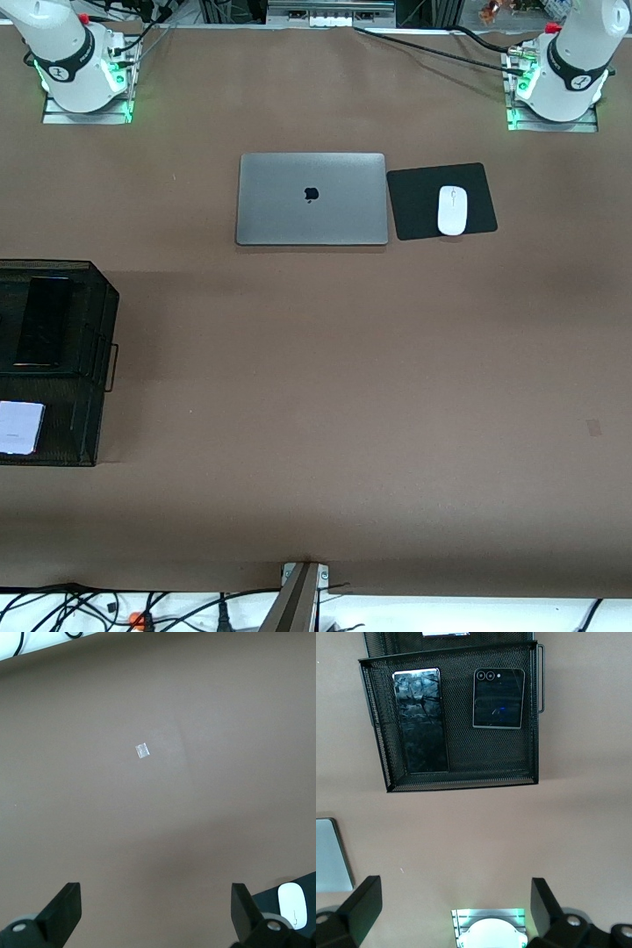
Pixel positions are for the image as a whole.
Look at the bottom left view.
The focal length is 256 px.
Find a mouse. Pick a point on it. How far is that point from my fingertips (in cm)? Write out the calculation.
Where the fingertips would meet: at (156, 889), depth ≈ 16.4 cm
Mouse: at (293, 905), depth ≈ 57.5 cm
Forward = object depth − fingertip depth = 57.5 − 16.4 = 41.1 cm
Right of the fingertips ≈ 28.5 cm
Down from the fingertips ≈ 19.4 cm
Total distance = √(forward² + right² + down²) = √(41.1² + 28.5² + 19.4²) = 53.6 cm
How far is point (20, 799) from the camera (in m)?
0.60
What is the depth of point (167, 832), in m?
0.59
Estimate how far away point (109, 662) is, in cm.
57.1
